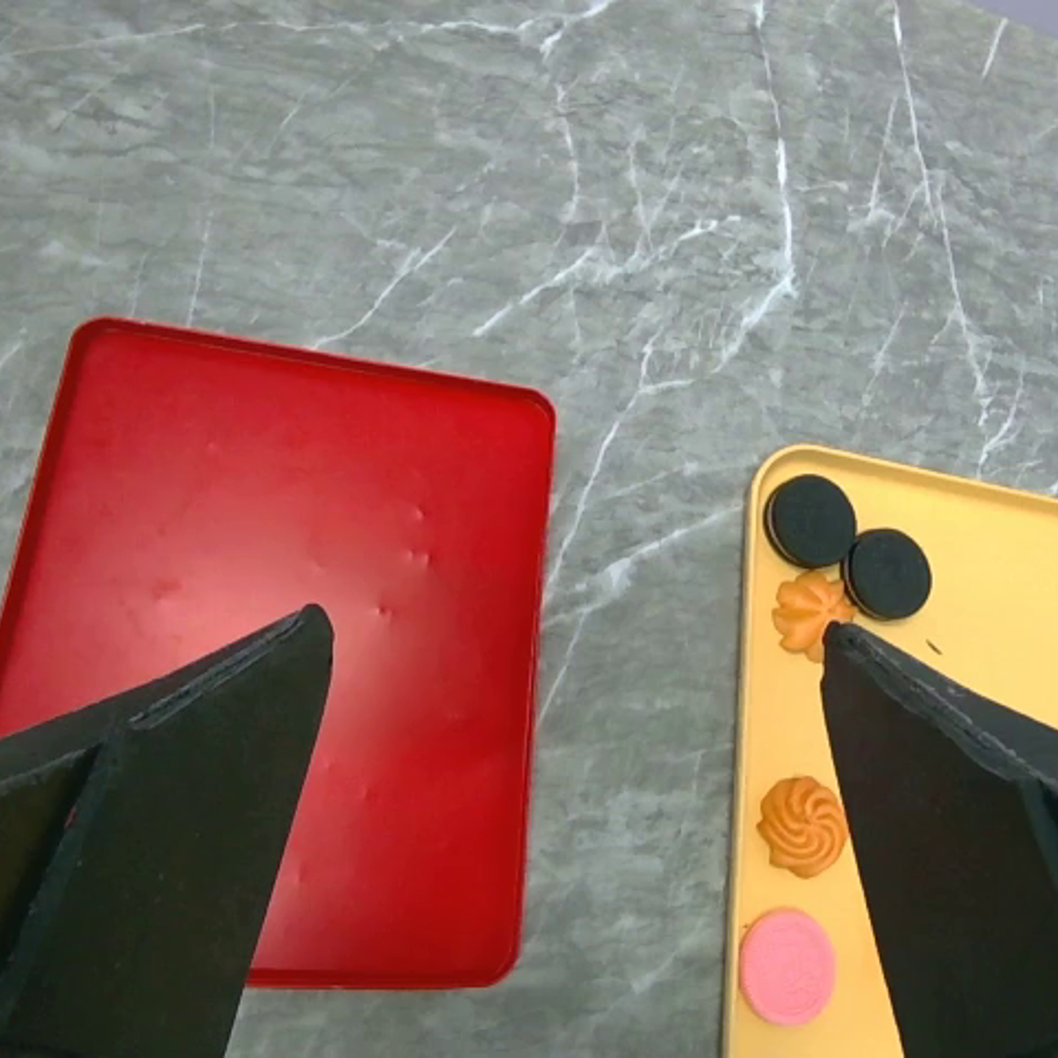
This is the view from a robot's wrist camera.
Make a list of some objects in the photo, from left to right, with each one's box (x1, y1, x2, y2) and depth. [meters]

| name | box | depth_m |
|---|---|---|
| pink round cookie | [738, 910, 835, 1027] | 0.359 |
| swirl butter cookie | [756, 776, 849, 879] | 0.373 |
| black sandwich cookie | [765, 474, 857, 569] | 0.414 |
| black sandwich cookie | [842, 529, 932, 622] | 0.418 |

